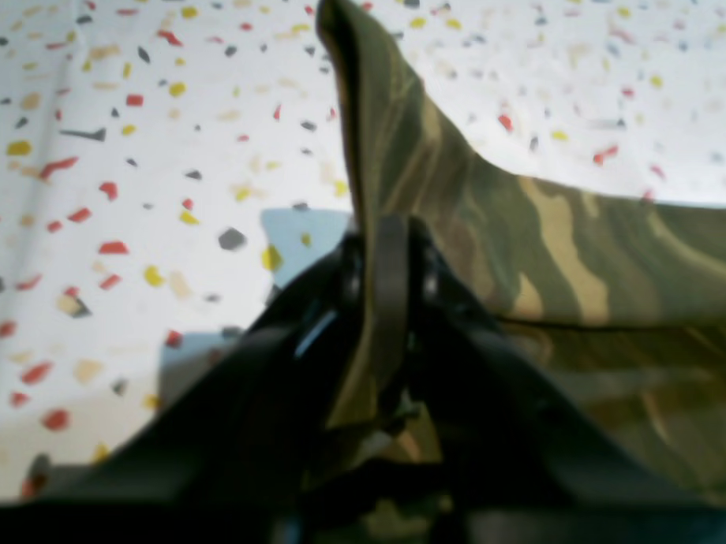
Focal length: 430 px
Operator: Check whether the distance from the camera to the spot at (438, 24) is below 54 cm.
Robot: yes
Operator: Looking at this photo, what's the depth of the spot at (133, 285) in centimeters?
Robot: 21.3
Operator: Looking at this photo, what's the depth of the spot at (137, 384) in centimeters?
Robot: 19.4
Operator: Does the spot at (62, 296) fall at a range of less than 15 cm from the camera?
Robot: no
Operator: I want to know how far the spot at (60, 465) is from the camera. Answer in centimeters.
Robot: 17.9
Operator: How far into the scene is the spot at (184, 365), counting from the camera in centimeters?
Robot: 19.8
